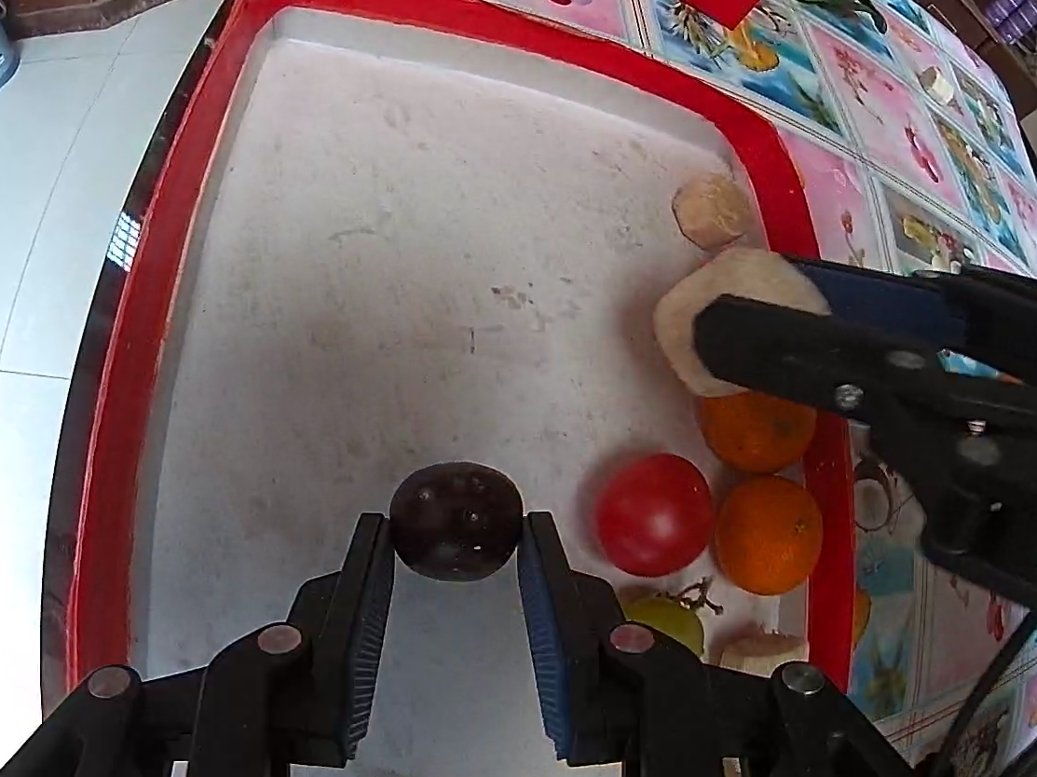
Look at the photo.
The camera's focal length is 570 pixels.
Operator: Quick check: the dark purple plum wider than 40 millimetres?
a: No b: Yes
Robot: a: No
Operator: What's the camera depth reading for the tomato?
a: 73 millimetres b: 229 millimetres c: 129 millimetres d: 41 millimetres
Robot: c: 129 millimetres
